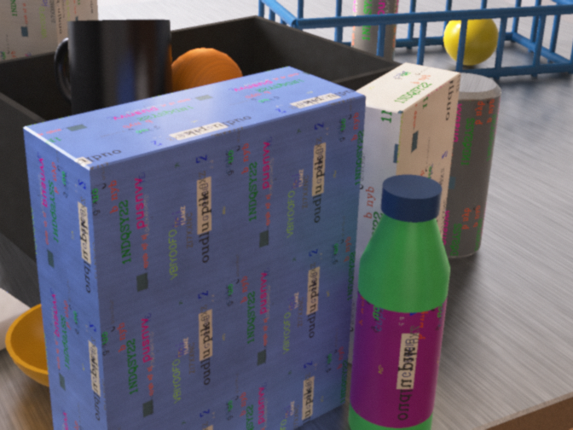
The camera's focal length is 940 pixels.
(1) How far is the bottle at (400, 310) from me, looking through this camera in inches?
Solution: Its depth is about 19 in.
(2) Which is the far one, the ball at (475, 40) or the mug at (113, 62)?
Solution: It would be the ball.
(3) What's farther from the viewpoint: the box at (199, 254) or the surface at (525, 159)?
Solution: The surface at (525, 159), by depth.
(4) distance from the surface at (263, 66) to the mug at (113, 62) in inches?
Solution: Looks like 10 in.
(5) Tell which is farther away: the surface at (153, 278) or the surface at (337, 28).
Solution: The surface at (337, 28) is the more distant one.
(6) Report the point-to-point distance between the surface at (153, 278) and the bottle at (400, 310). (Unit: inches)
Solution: Around 5 in, point to point.
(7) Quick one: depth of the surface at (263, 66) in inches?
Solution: The depth is 36 in.
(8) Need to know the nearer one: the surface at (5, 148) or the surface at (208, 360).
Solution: The surface at (208, 360) is the nearer one.
